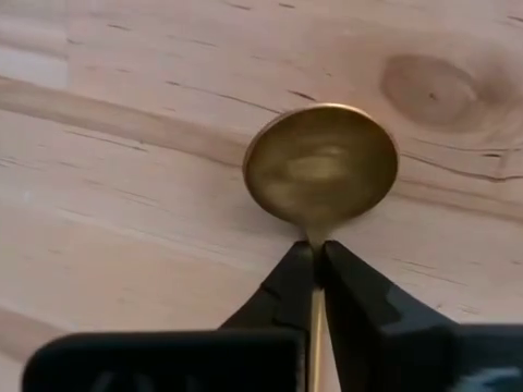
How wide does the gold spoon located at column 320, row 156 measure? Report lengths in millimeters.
About 37 mm
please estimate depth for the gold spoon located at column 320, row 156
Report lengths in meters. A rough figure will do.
About 0.09 m
